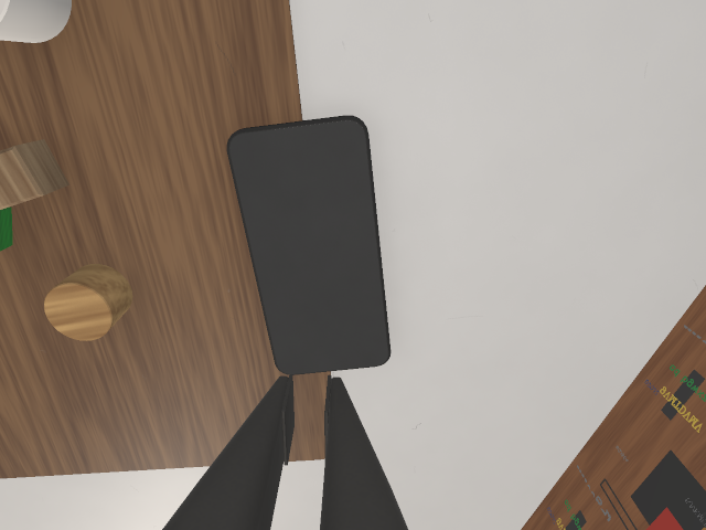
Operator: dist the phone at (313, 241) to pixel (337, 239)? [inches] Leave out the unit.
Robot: 0.5
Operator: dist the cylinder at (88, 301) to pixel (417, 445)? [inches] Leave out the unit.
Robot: 9.3
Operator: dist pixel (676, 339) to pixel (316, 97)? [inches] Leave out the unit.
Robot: 13.0
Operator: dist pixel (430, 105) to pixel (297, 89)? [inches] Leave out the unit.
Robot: 2.7
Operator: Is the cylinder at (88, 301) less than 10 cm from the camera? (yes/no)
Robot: no
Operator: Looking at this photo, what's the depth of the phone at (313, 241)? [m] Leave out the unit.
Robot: 0.255
